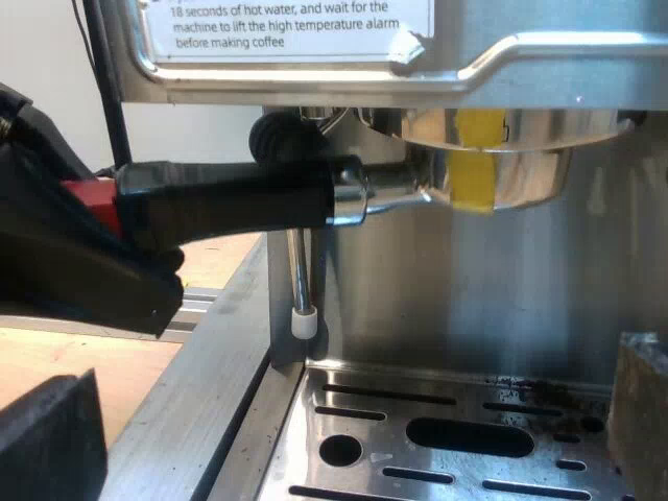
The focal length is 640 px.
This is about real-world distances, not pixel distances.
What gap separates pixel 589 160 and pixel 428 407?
0.135m

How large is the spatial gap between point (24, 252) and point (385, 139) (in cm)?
15.1

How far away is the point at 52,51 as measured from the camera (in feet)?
3.353

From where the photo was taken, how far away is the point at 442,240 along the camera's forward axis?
296mm

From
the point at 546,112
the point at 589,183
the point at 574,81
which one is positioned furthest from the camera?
the point at 589,183

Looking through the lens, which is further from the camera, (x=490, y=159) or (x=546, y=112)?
(x=490, y=159)

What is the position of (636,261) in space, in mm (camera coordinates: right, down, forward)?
(129, 0, 282)

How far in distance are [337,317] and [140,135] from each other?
3.324ft

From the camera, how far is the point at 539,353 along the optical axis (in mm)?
314

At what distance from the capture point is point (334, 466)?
0.913ft

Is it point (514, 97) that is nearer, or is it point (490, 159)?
point (514, 97)

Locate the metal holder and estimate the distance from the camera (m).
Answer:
(513, 173), 0.212 m

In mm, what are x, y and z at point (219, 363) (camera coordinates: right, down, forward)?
(-68, 56, 350)

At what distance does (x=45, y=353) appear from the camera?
45.1 cm

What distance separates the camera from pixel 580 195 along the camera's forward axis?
0.274 metres

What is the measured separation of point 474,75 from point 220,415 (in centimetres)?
22.5

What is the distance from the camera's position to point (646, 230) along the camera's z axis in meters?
0.275

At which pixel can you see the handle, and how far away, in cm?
[229,194], 22.1 cm

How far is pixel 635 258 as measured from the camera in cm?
28.2
